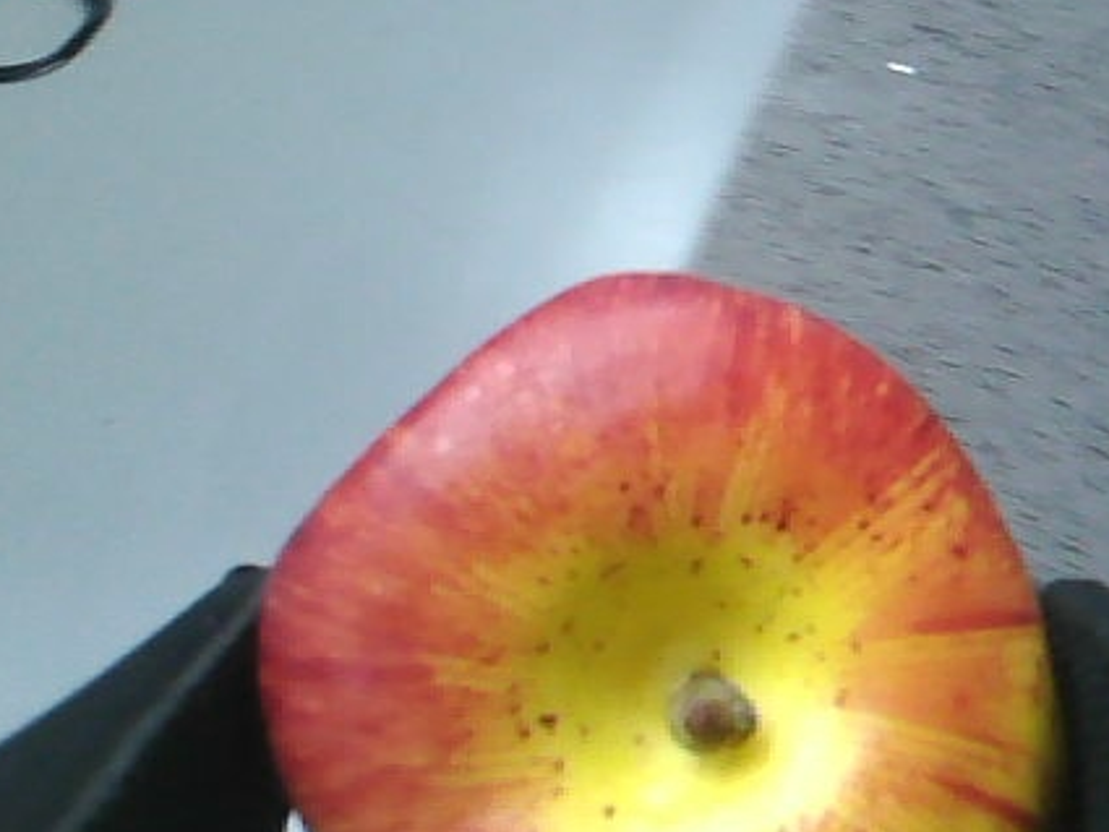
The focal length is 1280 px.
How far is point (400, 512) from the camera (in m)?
0.103
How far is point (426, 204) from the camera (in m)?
1.407
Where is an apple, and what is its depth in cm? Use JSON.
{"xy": [658, 692], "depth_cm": 10.2}
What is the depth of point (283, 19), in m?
1.543
